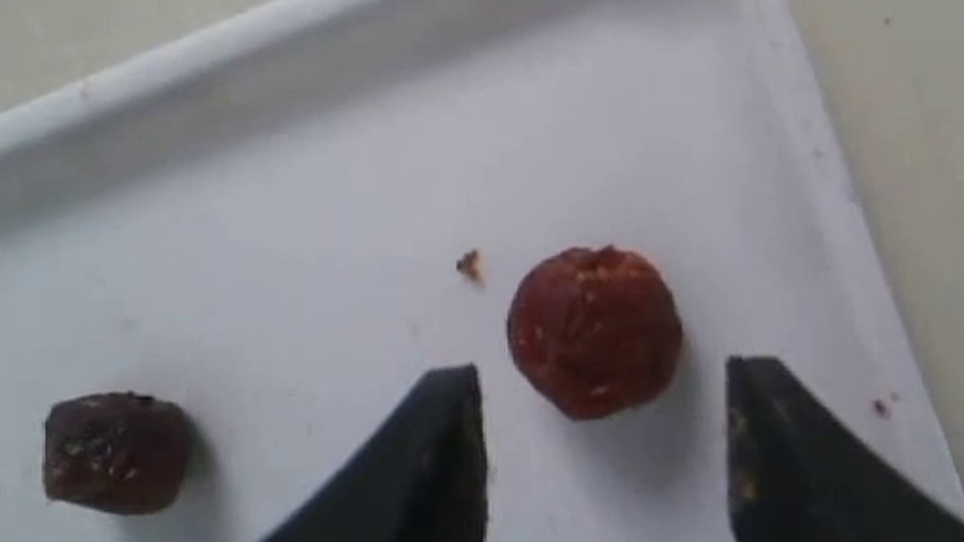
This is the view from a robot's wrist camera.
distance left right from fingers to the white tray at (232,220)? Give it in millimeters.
67 left
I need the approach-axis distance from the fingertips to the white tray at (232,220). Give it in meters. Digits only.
0.057
